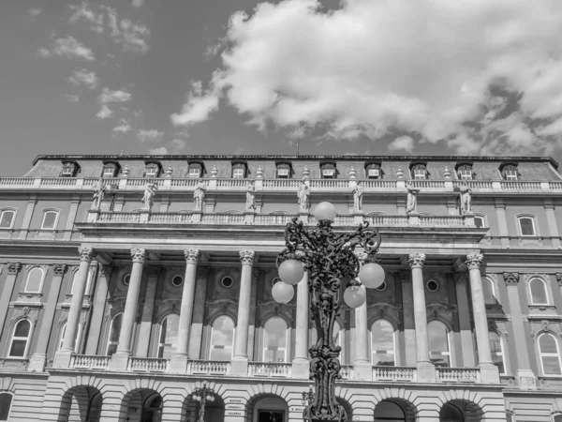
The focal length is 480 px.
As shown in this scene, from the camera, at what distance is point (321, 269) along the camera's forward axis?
11.0 metres

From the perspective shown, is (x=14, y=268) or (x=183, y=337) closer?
(x=183, y=337)

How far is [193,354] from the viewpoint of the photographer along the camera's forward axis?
105ft

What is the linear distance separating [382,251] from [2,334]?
27280mm

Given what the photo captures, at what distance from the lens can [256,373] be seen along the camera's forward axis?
28641 mm

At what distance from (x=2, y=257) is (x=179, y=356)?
1751 cm

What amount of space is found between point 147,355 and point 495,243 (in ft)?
83.8

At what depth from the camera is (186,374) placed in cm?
2869

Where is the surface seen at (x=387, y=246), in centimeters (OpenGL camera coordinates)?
(677, -224, -3086)

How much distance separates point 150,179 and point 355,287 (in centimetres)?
2945

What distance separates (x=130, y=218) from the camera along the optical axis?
109 feet

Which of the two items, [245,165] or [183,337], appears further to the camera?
[245,165]

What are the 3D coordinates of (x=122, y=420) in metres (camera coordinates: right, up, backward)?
(-9.36, -12.34, -28.55)

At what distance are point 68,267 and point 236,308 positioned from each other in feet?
43.5

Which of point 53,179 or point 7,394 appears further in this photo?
point 53,179

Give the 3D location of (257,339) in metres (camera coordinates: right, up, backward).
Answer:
(-1.61, -8.60, -32.56)

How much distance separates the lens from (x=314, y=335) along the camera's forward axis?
106 ft

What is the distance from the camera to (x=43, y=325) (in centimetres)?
3447

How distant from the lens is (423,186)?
36.6 meters

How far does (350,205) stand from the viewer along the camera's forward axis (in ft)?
119

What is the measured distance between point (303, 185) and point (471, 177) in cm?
1461
